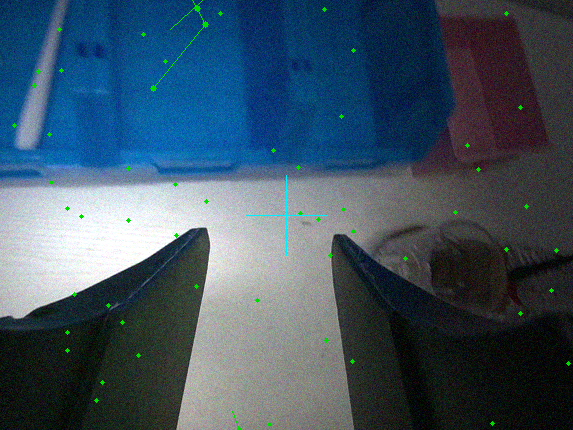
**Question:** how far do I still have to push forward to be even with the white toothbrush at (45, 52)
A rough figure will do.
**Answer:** For the fingertips to be even with the white toothbrush at (45, 52), the arm must advance 0.23 m.

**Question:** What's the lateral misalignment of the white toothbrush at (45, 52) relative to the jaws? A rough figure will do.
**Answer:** The left/right gap between the gripper fingers and the white toothbrush at (45, 52) measures 0.20 m to the left.

